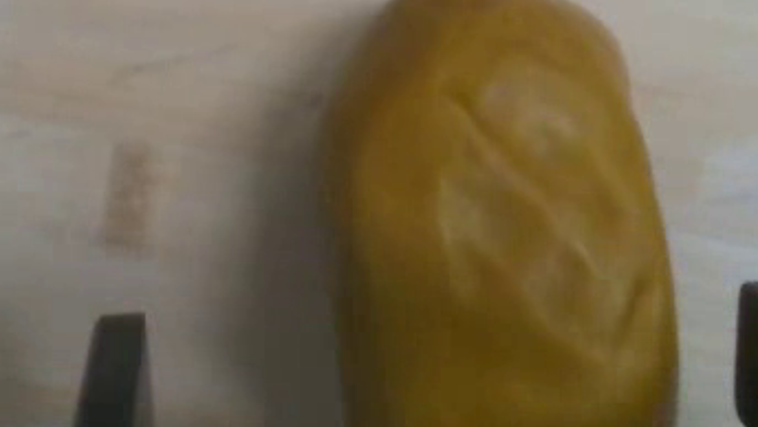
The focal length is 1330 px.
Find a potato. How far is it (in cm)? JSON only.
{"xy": [505, 302], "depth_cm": 18.1}
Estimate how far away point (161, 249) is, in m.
0.242
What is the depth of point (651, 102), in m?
0.237
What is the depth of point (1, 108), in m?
0.246
